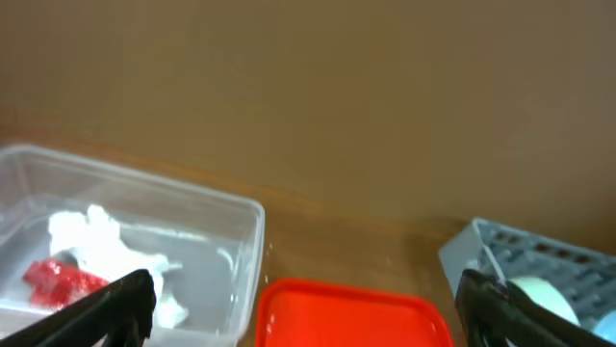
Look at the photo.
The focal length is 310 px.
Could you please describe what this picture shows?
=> The picture shows a clear plastic bin with red and white items inside, a red tray and a grey basket holding a few things, all on a brown surface with dark gripper parts at the lower edges.
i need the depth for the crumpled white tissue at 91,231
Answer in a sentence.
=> The camera's distance to the crumpled white tissue at 91,231 comes out to 40.3 centimetres.
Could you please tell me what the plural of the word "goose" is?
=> The plural of "goose" is "geese".
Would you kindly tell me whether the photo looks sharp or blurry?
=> The photo looks rather soft and blurry.
